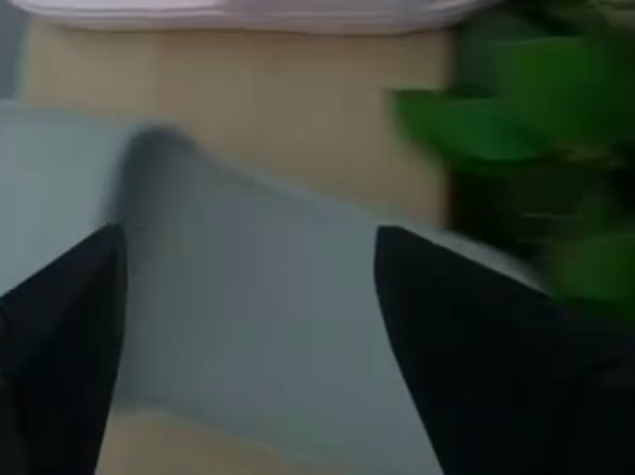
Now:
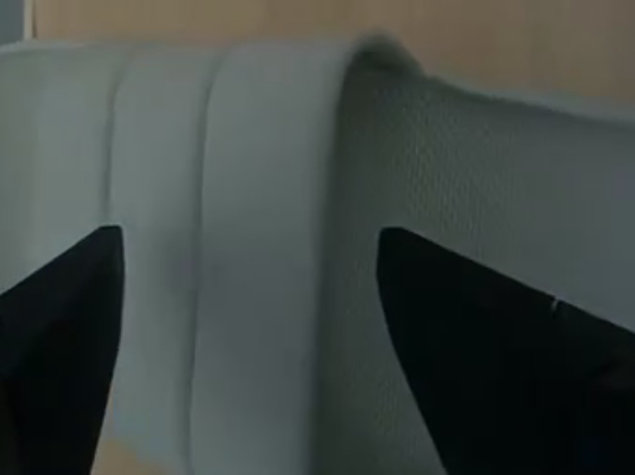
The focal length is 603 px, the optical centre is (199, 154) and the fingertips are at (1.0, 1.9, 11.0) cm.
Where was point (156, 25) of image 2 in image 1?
[92, 107]
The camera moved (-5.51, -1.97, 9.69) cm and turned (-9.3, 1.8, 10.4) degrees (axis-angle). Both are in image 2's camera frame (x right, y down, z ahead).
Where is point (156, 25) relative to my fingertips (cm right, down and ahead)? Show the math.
Match in image 1: (92, 107)
Lens distortion: small
Without the rotation = (92, 107) rotated by (9.3, -1.8, -10.4) degrees = (54, 29)
Shift in x = 54 − 156 = -102 px
Pixels from centre = 54 − 199 = -145 px
Depth = (focal length × move right − pixels from centre × move ahead) / shift = (603 × (-5.51) − (-145) × 9.69) / (-102) = (-3322.53 − (-1405.05)) / (-102) = -1917.48 / (-102) = 18.8 cm
Right of the camera = (x − centre x) × depth / focal length = (156 − 199) × 18.8 / 603 = -1.3 cm
Down from the camera = (y − centre y) × depth / focal length = (25 − 154) × 18.8 / 603 = -4.0 cm
Offset = (right, down, depth) − fingertips = (-1.3, -4.0, 18.8) − (1.0, 1.9, 11.0) = (-2.3, -5.9, 7.8) cm
Between the fingers? no
